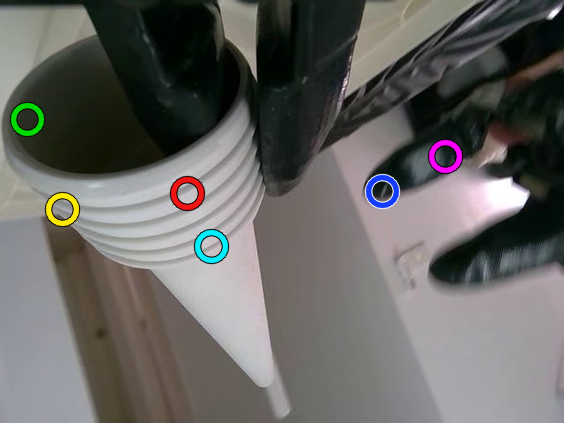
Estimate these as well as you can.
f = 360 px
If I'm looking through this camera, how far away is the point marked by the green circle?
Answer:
6.8 cm
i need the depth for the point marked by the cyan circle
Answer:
7.6 cm
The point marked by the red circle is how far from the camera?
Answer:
6.2 cm
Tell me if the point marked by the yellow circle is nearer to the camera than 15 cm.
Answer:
yes
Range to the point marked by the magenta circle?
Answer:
18.8 cm
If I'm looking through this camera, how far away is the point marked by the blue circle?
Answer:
18.7 cm
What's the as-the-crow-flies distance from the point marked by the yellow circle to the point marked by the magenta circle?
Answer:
17.9 cm
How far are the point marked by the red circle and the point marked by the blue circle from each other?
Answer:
14.4 cm
